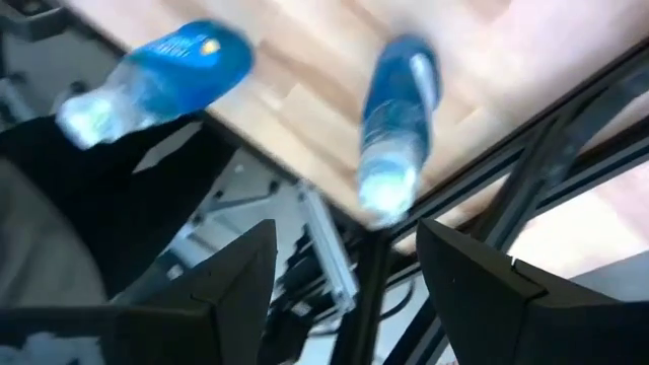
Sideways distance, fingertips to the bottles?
right 2.1cm
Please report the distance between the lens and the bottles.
approximately 15.4cm
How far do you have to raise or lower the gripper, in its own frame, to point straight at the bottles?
up 1.3cm
